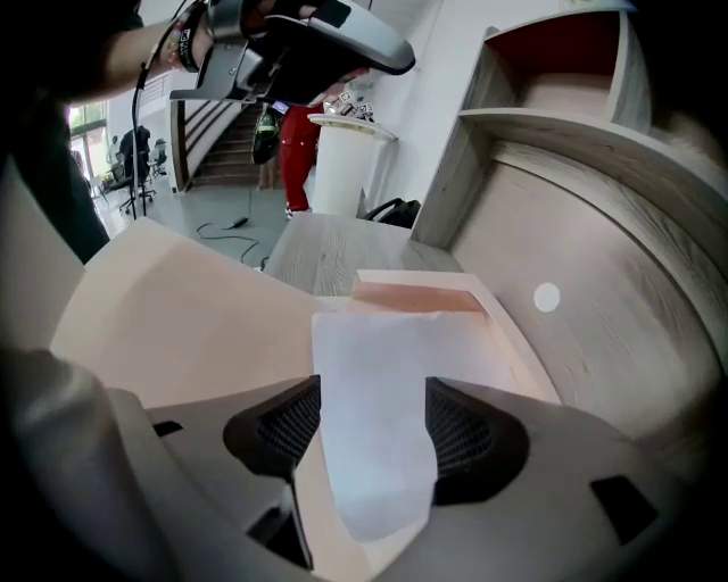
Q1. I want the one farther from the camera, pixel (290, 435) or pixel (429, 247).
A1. pixel (429, 247)

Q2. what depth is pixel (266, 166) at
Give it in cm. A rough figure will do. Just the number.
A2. 158

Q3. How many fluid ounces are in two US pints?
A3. There are 32 US fluid ounces in two US pints.

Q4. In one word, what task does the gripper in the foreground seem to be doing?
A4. Grasping

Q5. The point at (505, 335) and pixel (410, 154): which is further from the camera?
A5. pixel (410, 154)

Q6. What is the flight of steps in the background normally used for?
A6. It is normally used for walking up or down between different levels of a building.

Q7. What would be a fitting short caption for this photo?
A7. Gripper reaching for a white sheet

